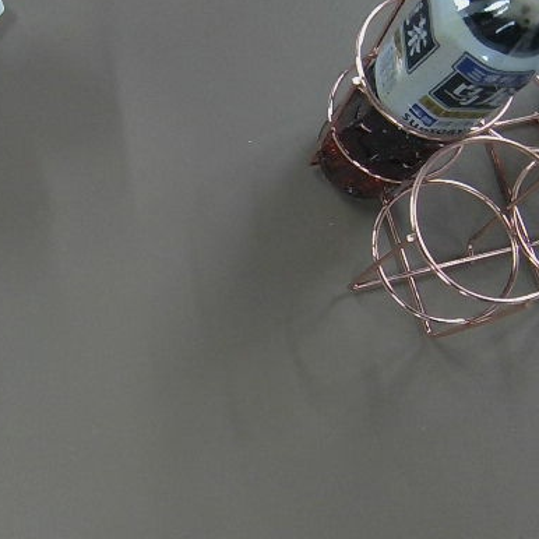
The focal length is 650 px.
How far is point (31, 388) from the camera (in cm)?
39.7
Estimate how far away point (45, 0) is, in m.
0.45
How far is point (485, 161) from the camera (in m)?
0.45
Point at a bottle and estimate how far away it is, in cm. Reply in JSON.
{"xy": [488, 27], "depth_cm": 26.2}
